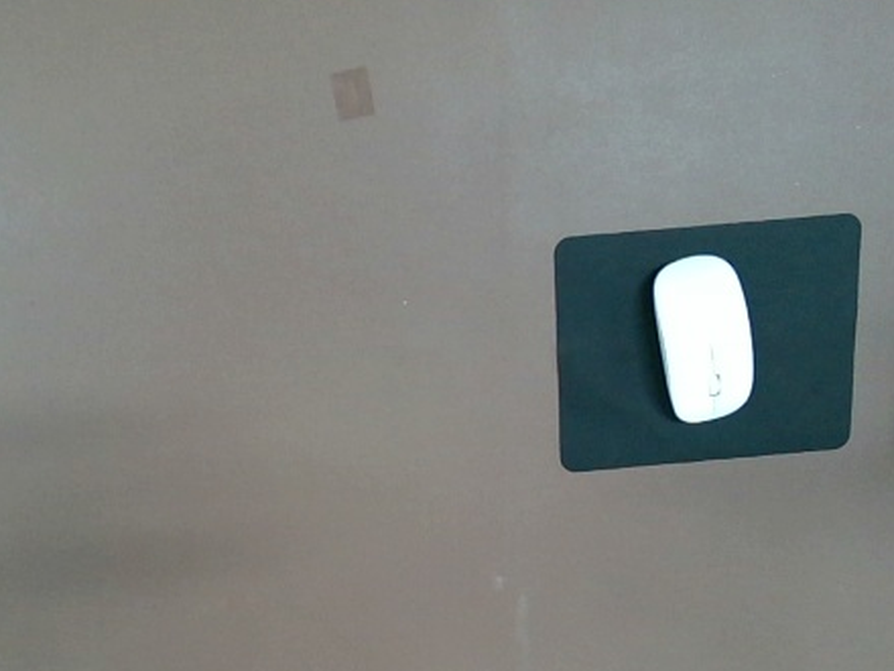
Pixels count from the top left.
The mouse less wide than 3 cm?

no

What is the true length of the mouse, not its size in pixels in centimeters?

10.8

